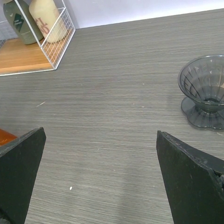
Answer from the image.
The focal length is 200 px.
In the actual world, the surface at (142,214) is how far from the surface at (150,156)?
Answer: ~9.2 centimeters.
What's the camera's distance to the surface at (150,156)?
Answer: ~34.6 centimeters.
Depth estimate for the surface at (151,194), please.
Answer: ~31.0 centimeters.
